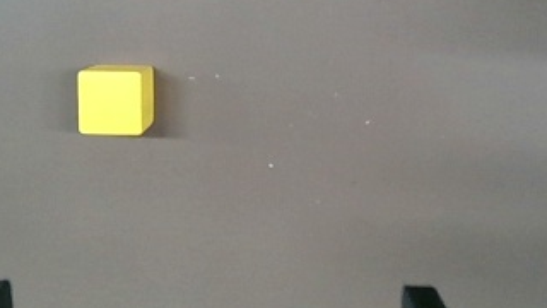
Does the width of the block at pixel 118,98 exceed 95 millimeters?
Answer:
nope
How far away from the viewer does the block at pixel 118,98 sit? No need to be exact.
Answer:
509 millimeters
